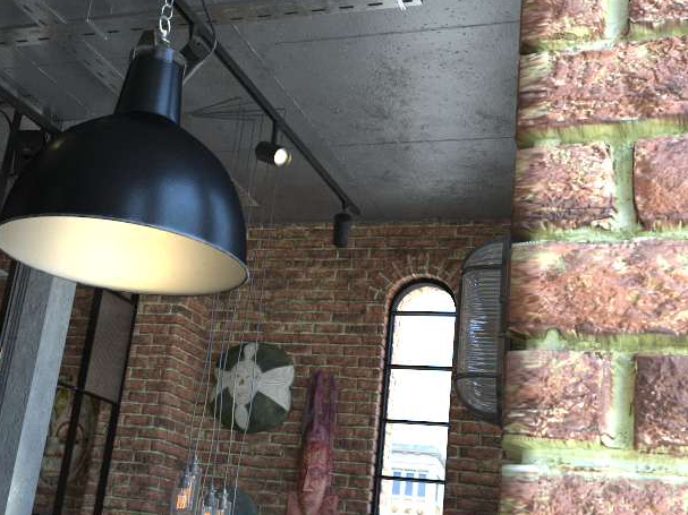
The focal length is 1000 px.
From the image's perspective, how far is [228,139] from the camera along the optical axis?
16.5 feet

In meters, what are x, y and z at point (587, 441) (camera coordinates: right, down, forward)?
(0.13, 0.10, 0.57)

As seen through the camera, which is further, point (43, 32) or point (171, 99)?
point (43, 32)

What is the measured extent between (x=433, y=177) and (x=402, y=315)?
38.8 inches

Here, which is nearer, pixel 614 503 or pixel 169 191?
pixel 614 503

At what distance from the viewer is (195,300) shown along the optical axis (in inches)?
235

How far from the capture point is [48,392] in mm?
4681

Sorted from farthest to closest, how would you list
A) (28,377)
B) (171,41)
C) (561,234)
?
(28,377) > (171,41) > (561,234)

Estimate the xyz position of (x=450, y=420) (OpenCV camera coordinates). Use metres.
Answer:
(0.57, 0.88, 5.46)

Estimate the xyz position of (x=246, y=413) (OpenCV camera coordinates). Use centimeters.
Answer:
(-56, 89, 572)

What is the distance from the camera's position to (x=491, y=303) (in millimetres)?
747

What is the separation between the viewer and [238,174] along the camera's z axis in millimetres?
5481

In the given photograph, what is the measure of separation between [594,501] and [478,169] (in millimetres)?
4606

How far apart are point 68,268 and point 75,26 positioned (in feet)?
7.04

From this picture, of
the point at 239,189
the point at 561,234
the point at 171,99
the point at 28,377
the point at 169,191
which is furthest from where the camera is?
the point at 239,189

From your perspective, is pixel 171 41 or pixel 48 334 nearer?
pixel 171 41

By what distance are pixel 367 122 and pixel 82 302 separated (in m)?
2.69

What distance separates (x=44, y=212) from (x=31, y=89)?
3116 millimetres

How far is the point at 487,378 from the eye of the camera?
0.73 meters

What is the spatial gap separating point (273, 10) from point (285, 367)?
105 inches

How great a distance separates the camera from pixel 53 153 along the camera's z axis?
1886mm

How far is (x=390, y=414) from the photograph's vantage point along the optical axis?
5.70 m

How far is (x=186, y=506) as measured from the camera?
13.1ft
